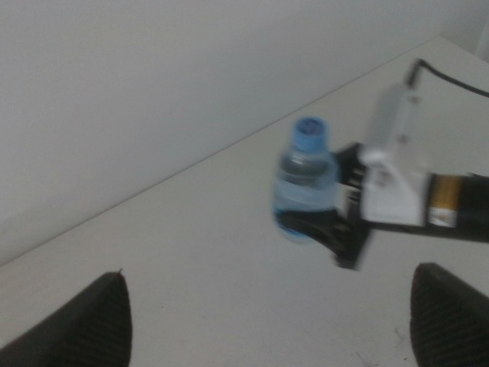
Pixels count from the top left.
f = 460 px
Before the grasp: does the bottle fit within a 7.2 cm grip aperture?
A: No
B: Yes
B: Yes
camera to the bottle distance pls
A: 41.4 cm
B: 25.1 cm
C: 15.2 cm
A: 41.4 cm
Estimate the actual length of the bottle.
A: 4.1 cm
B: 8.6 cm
B: 8.6 cm
